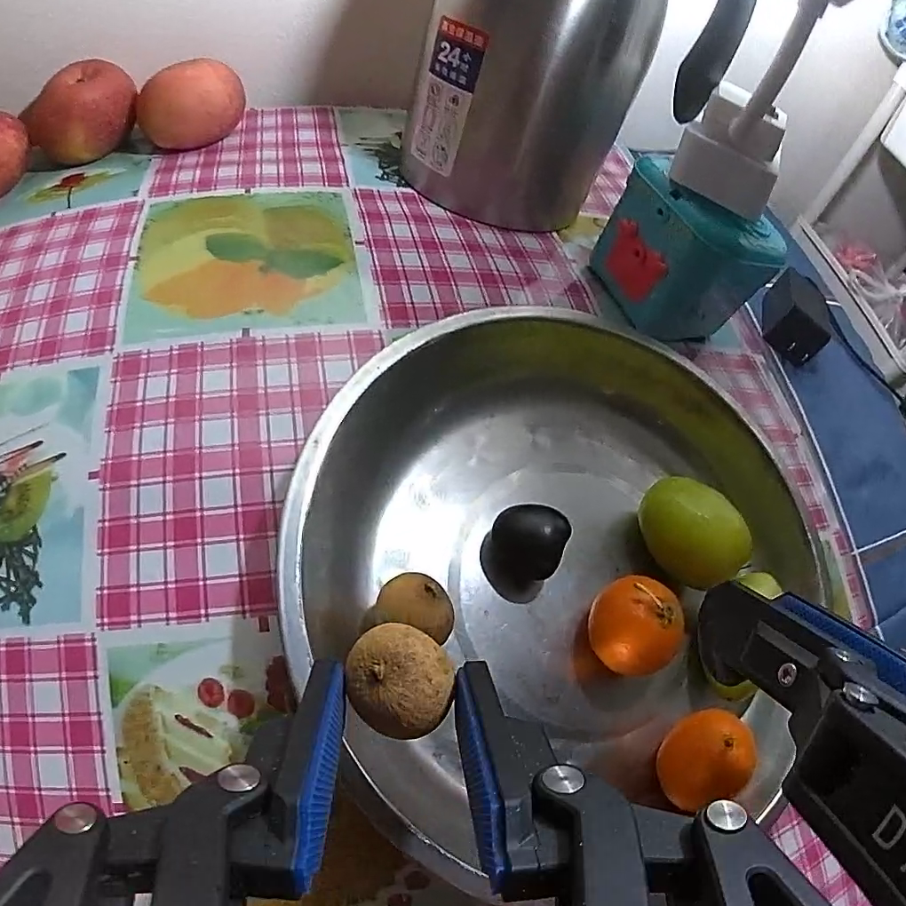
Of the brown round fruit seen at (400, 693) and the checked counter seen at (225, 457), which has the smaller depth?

the brown round fruit

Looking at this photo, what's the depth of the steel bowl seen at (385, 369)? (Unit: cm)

18.8 cm

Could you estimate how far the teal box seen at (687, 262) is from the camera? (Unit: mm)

215 mm

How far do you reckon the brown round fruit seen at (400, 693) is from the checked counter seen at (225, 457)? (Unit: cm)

12.8 cm

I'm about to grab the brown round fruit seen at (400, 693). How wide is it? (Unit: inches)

1.0 in

